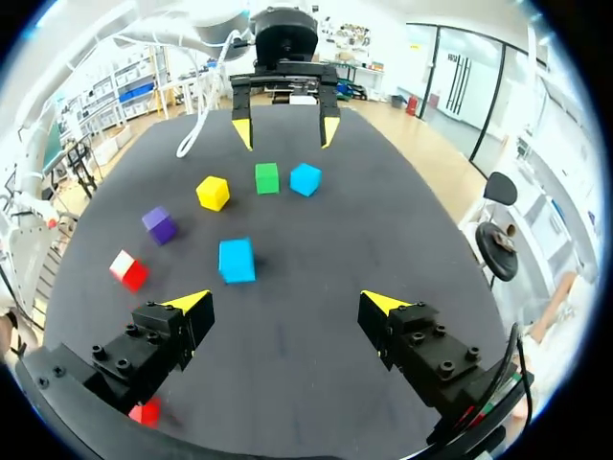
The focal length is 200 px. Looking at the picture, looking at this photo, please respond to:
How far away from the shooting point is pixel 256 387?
124 mm

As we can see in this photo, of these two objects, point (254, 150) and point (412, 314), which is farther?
point (254, 150)

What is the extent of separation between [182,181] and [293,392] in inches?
12.66

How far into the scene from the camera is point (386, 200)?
28.1 cm

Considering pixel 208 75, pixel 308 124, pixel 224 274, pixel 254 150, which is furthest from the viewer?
pixel 208 75

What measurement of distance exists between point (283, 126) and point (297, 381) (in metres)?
0.46

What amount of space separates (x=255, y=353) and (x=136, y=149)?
1.747 ft

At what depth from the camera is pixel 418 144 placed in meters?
2.25

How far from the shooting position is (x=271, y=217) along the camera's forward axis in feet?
0.82

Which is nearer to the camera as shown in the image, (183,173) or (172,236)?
(172,236)

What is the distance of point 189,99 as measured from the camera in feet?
6.95

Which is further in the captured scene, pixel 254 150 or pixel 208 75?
pixel 208 75

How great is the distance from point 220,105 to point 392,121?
2.83 meters

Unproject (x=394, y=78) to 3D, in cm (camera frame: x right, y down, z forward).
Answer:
(231.4, -328.7, 330.3)

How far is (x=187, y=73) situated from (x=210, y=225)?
8.973 feet

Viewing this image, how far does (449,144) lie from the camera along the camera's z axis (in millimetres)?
2535

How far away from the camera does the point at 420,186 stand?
1.032ft

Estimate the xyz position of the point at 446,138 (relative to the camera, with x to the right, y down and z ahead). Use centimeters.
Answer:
(285.7, -155.4, 269.7)

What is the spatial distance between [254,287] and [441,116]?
477.2 centimetres

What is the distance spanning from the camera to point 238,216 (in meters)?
0.25

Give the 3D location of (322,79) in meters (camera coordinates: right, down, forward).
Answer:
(0.036, -0.174, 0.199)

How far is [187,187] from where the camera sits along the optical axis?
0.28 meters

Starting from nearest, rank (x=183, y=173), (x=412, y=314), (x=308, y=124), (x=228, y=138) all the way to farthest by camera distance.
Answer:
1. (x=412, y=314)
2. (x=183, y=173)
3. (x=228, y=138)
4. (x=308, y=124)
